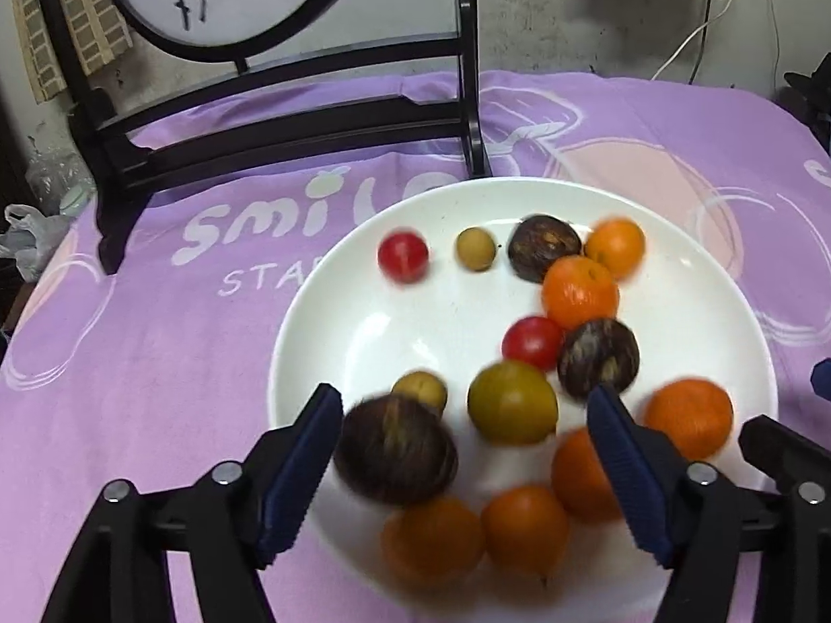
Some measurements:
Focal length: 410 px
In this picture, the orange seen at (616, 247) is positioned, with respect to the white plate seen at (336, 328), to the right.
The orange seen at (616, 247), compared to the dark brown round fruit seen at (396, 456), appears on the right side in the image.
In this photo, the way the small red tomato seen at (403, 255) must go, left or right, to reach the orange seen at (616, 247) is right.
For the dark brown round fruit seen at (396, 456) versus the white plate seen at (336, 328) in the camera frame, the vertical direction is down.
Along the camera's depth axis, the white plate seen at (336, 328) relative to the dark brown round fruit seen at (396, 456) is farther.
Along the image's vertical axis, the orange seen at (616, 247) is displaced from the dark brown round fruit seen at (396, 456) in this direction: up.
